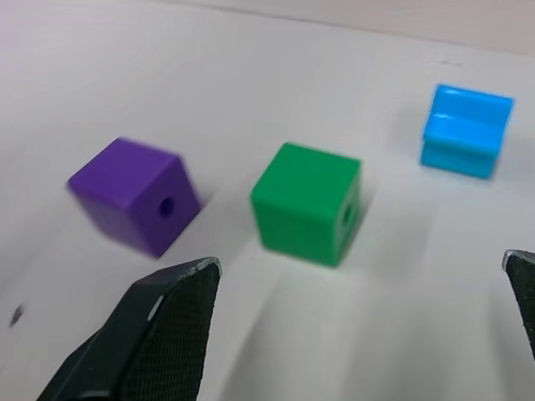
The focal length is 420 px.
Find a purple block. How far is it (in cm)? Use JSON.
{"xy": [135, 191], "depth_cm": 13.3}
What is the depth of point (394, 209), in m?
0.160
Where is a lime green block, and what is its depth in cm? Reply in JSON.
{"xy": [306, 195], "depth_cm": 12.8}
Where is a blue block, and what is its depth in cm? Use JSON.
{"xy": [468, 120], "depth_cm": 15.7}
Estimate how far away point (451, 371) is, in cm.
11.9
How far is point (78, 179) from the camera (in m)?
0.137
